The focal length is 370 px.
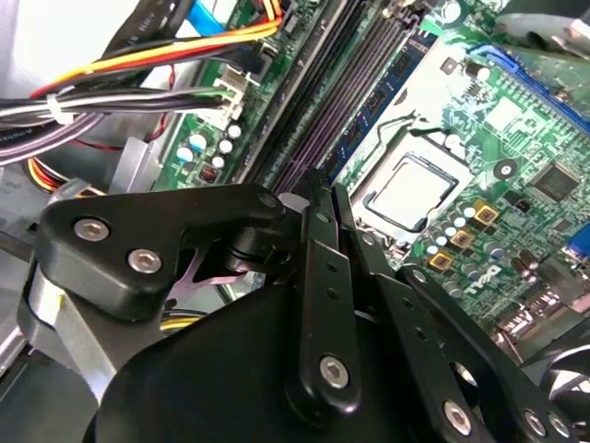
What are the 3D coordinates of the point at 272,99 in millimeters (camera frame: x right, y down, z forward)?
(-10, -55, 167)

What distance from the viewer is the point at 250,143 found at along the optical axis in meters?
0.17

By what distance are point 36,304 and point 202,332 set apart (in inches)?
1.57

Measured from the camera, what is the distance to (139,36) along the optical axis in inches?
4.38

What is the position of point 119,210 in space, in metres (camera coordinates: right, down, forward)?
(-0.041, -0.002, 0.085)

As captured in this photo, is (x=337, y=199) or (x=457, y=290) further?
(x=457, y=290)

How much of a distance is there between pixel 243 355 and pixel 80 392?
0.671ft

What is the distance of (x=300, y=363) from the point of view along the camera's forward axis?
65 mm

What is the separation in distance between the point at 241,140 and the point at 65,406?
0.18 m

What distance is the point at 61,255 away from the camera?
2.76 inches

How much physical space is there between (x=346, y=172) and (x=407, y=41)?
66 millimetres

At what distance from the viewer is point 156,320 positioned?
0.08m

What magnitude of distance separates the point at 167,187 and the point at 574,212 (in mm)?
229

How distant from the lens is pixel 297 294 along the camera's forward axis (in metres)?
0.09

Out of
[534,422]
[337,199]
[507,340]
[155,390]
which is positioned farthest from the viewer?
[507,340]

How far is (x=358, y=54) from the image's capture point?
0.16 meters

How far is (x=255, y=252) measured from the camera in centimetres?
11.2

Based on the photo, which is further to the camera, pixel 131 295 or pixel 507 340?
pixel 507 340

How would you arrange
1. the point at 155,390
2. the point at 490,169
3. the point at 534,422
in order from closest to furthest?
the point at 155,390
the point at 534,422
the point at 490,169

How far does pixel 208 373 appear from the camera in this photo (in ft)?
0.21

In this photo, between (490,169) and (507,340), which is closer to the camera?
(490,169)

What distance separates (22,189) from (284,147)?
0.398 ft

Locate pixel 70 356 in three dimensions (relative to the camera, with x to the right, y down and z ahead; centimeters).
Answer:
(-4.9, 3.1, 8.0)
